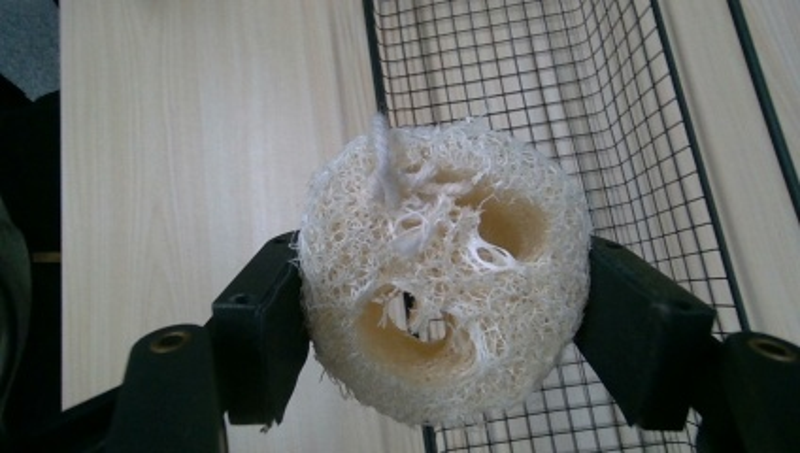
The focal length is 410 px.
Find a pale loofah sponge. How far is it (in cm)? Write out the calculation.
Location: (446, 229)
Endpoints: (440, 422), (446, 128)
Size in pixels = sqrt((446 - 440)^2 + (422 - 128)^2) = 294 px
Real size: about 5.7 cm
Distance from the camera = focal length * real size / size in pixels = 410 * 5.7 / 294 = 7.9 cm
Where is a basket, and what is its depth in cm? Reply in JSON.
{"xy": [553, 67], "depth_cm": 28.4}
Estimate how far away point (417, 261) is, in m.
0.08
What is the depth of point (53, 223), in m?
0.38
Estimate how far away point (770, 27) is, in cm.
27.7
